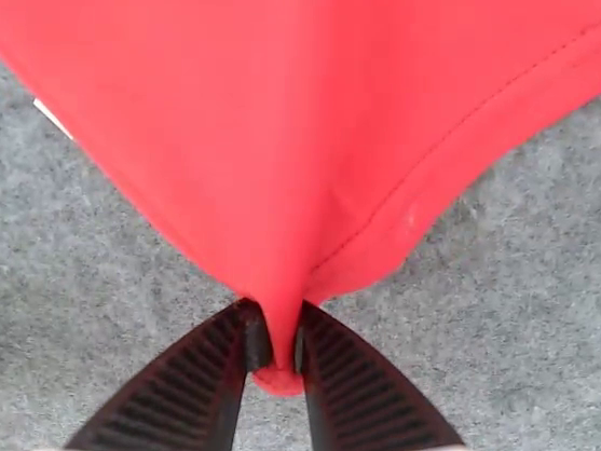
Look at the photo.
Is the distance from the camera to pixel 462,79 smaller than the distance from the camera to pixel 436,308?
Yep
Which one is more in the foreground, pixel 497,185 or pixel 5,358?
The nearer one is pixel 497,185.
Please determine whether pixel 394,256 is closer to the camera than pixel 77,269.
Yep
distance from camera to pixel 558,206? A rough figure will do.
168 mm from the camera.
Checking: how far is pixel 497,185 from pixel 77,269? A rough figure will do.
Close to 157 mm.
